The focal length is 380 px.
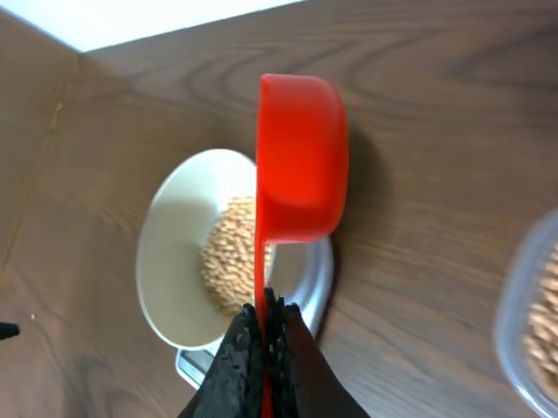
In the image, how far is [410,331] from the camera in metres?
0.295

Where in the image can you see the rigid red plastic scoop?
[298,157]

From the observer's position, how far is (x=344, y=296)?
33.4 cm

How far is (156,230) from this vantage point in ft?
1.210

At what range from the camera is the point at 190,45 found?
0.594 meters

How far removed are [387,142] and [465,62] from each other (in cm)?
8.8

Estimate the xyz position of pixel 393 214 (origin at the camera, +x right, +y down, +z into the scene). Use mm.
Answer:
(96, 4, 326)

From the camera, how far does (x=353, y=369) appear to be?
313mm

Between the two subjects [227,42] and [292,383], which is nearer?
[292,383]

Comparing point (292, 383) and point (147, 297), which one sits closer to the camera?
point (292, 383)

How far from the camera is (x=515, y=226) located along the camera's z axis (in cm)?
27.1

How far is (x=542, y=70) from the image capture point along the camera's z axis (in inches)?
11.23

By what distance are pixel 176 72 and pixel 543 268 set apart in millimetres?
559

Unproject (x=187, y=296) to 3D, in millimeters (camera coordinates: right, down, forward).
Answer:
(-89, 85, 363)

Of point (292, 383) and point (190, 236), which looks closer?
point (292, 383)

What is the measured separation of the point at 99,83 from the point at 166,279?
61.3cm

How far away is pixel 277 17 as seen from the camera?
1.575ft

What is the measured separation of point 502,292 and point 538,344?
0.231ft
